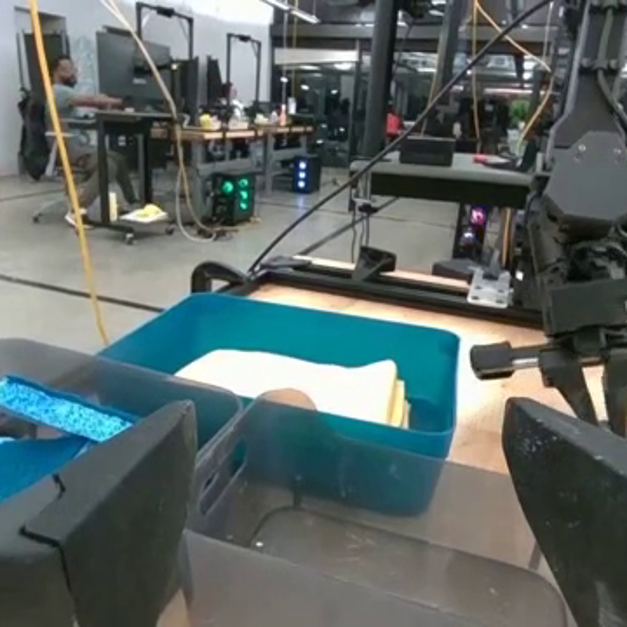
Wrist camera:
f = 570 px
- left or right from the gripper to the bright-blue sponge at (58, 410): left
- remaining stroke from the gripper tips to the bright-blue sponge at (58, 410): 17 cm
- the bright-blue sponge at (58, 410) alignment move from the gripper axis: left by 13 cm / down by 9 cm
